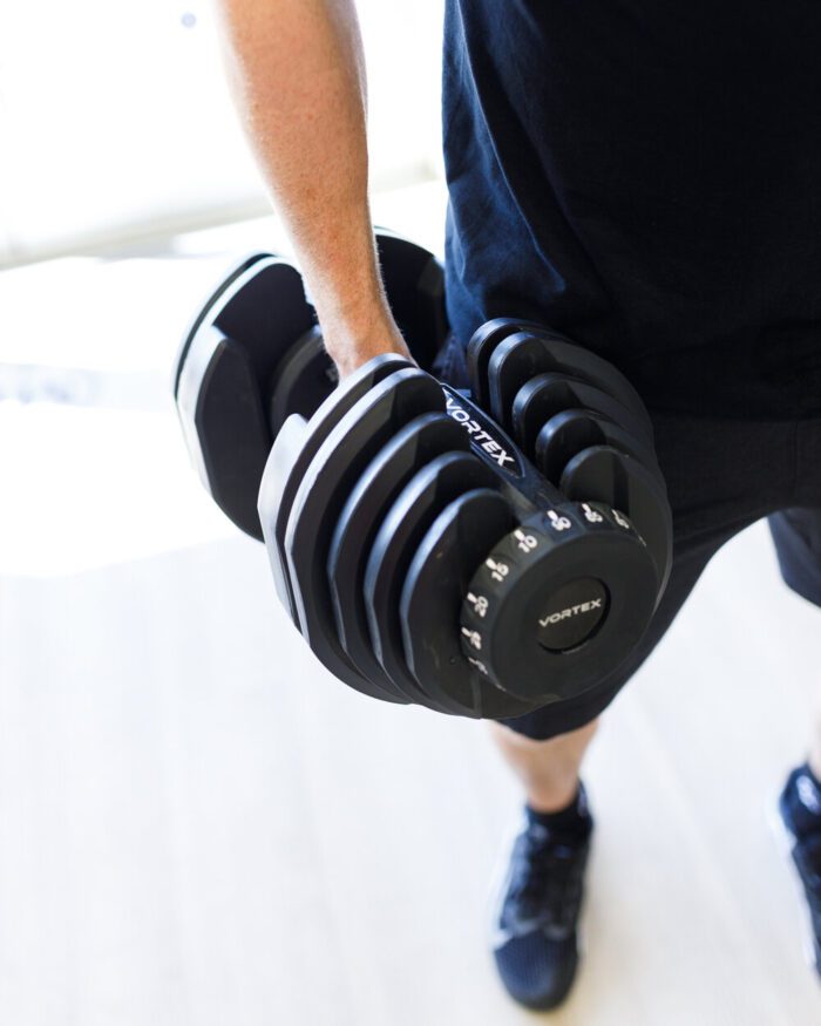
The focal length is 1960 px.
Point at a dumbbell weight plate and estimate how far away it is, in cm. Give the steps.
Position in the image: (332, 498)
Endpoints: (309, 644), (388, 376)
Apparent span = √((388 - 309)² + (644 - 376)²) = 279 px
Physical span ≈ 17.3 cm
Distance = focal length · physical span / apparent span = 1960 · 17.3 / 279 = 121.5 cm
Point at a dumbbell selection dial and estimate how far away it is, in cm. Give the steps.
Position in the image: (558, 602)
Endpoints: (483, 674), (631, 529)
Apparent span = √((631 - 483)² + (674 - 529)²) = 207 px
Physical span ≈ 12.8 cm
Distance = focal length · physical span / apparent span = 1960 · 12.8 / 207 = 121.2 cm
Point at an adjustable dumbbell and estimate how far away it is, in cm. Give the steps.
Position in the image: (427, 497)
Endpoints: (195, 328), (631, 645)
Apparent span = √((631 - 195)² + (645 - 328)²) = 539 px
Physical span ≈ 33.7 cm
Distance = focal length · physical span / apparent span = 1960 · 33.7 / 539 = 122.5 cm
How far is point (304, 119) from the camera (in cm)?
124.4
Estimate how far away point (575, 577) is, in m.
1.206
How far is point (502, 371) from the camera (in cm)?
127.4
